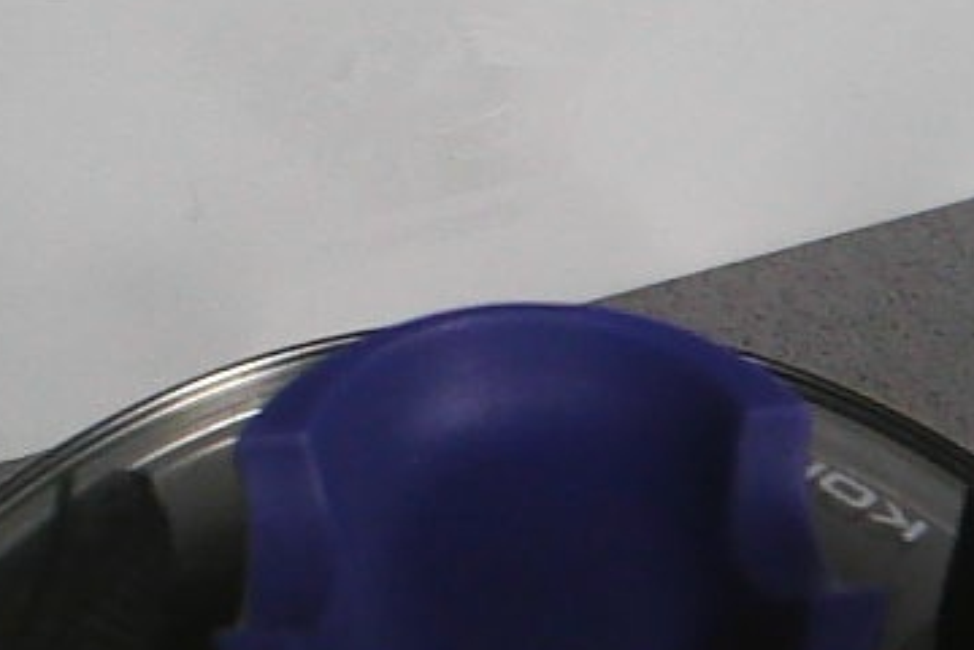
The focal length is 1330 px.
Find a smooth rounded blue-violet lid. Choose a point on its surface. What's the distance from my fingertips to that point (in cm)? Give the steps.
Where the fingertips would meet: at (562, 572), depth ≈ 11.6 cm
Smooth rounded blue-violet lid: at (545, 624), depth ≈ 12.5 cm
Ahead = object depth − fingertip depth = 12.5 − 11.6 = 0.9 cm
Right of the fingertips ≈ -0.2 cm
Down from the fingertips ≈ 0.7 cm
Distance = √(ahead² + right² + down²) = √(0.9² + (-0.2)² + 0.7²) = 1.2 cm
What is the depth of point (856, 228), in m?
0.520
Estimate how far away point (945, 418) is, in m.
0.426
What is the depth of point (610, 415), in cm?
13.8
